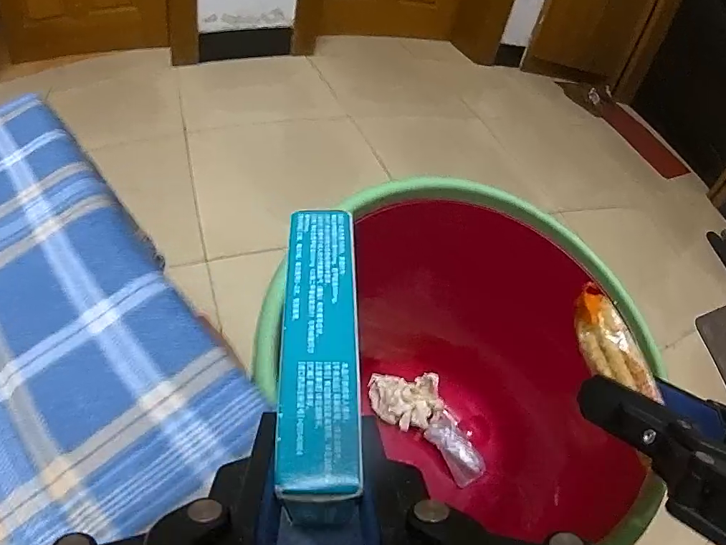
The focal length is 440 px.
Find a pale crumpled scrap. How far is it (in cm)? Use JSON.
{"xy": [406, 400], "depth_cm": 42.1}
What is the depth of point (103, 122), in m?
1.140
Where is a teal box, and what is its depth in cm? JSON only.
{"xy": [317, 357], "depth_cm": 10.9}
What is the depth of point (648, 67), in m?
1.734
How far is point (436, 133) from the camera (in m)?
1.287
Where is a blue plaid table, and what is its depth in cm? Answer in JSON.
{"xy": [29, 285], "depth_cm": 16.5}
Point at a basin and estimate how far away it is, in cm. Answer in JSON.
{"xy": [481, 192], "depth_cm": 26.6}
